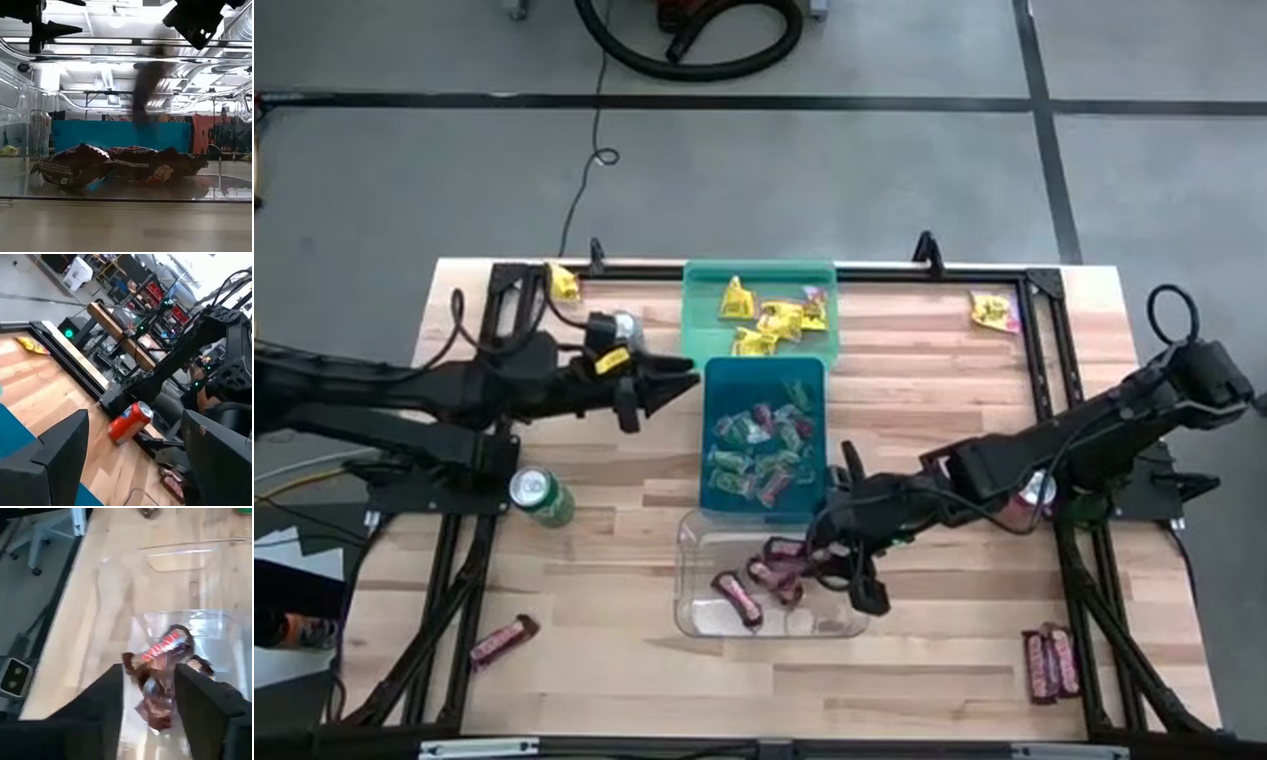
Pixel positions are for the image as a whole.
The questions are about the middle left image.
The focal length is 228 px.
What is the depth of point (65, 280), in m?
5.02
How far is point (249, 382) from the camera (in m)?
0.36
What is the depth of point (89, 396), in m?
0.69
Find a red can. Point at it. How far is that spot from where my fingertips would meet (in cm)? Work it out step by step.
Where the fingertips would meet: at (138, 421), depth ≈ 11.0 cm
Red can: at (130, 420), depth ≈ 57.9 cm
Ahead = object depth − fingertip depth = 57.9 − 11.0 = 46.9 cm
Right of the fingertips ≈ 2.5 cm
Down from the fingertips ≈ 8.0 cm
Straight-line distance = √(ahead² + right² + down²) = √(46.9² + 2.5² + 8.0²) = 47.6 cm
